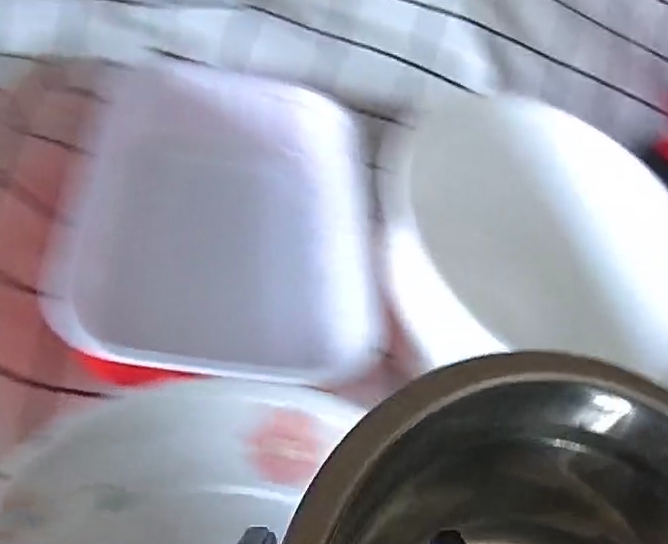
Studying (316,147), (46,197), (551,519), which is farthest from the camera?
(316,147)

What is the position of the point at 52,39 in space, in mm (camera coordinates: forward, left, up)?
(365, 148, 126)

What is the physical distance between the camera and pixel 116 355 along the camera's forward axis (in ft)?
0.787

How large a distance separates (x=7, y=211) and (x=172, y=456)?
0.418 ft

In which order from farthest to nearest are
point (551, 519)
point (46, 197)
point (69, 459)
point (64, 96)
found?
point (64, 96) > point (46, 197) > point (69, 459) > point (551, 519)

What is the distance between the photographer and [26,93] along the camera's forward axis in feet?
1.041

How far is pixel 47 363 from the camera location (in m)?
0.272

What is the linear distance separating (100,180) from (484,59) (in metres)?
0.230

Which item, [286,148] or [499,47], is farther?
[499,47]

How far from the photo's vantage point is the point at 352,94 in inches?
15.73

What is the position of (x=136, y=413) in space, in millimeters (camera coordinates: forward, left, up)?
(233, 64, -45)

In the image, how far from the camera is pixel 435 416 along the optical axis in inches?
5.96

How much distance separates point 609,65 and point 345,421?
1.072 feet

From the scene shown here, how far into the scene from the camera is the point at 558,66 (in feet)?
1.431

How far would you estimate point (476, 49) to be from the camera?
40.8 centimetres

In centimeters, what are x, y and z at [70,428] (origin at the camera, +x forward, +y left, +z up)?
(21.9, 8.2, -4.7)

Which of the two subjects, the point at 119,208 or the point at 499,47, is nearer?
the point at 119,208

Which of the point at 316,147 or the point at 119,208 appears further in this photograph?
the point at 316,147

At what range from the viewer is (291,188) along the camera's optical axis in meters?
0.365

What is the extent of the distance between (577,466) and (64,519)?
15.5cm

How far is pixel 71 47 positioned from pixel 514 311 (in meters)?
0.263

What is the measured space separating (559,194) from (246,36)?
0.586 ft

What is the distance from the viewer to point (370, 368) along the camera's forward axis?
0.271 meters
